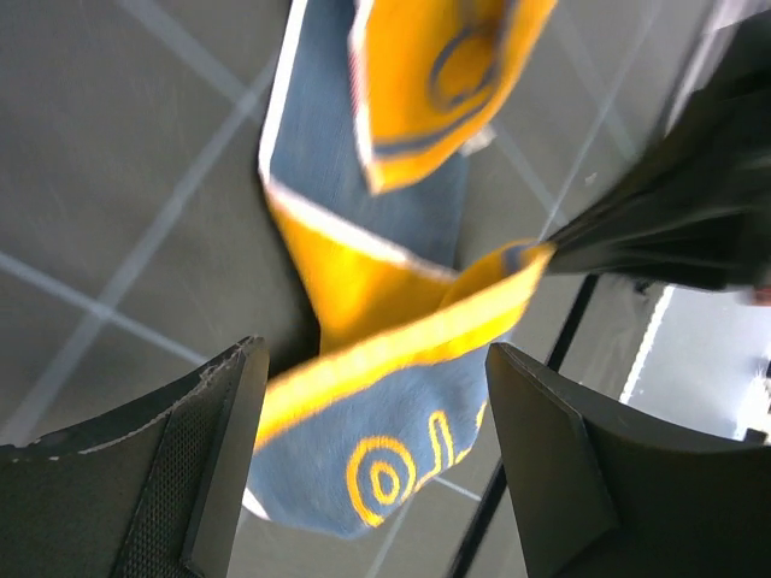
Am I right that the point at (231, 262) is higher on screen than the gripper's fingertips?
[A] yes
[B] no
A
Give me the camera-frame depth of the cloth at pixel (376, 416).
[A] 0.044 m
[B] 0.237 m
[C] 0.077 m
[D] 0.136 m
B
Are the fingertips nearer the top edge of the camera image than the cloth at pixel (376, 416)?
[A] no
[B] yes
B
